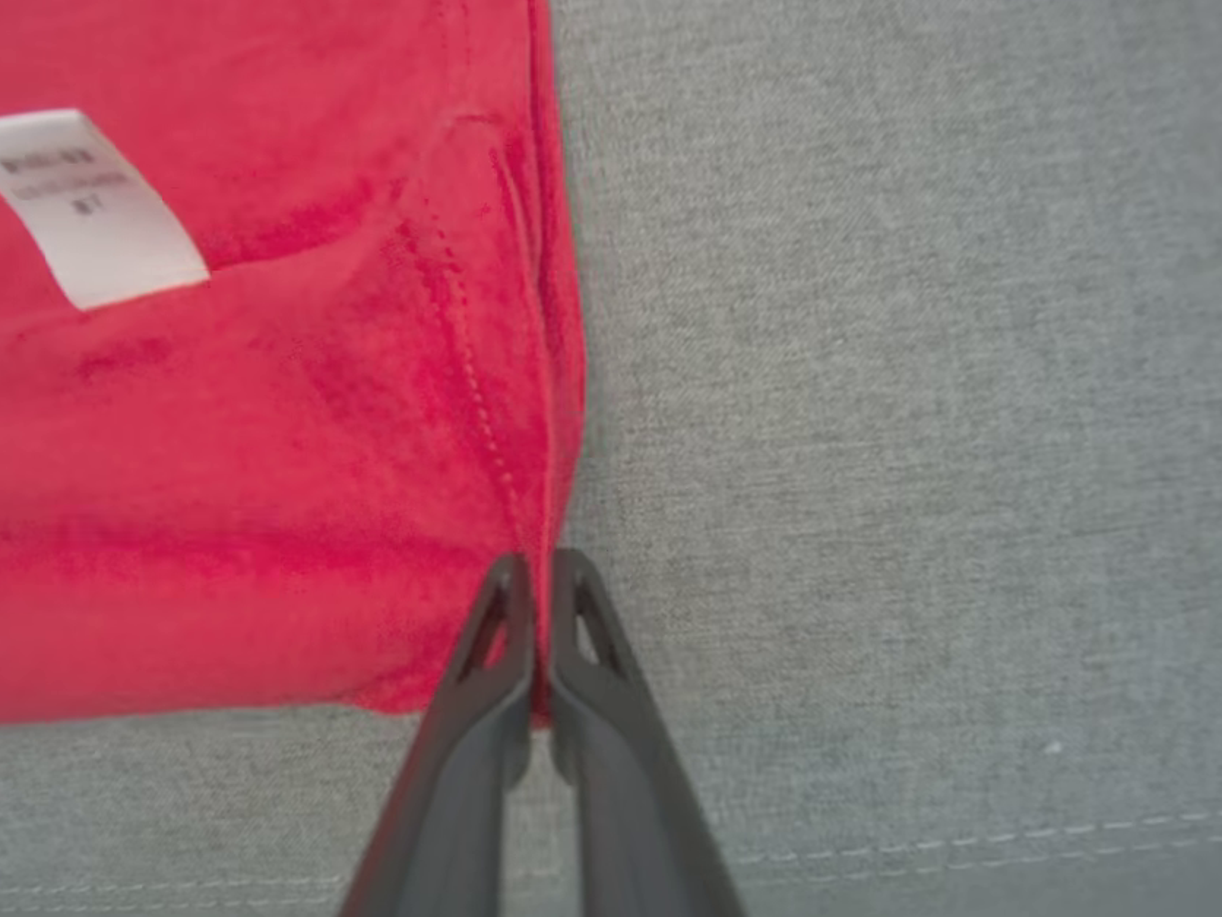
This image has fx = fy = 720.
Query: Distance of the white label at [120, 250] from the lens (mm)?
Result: 126
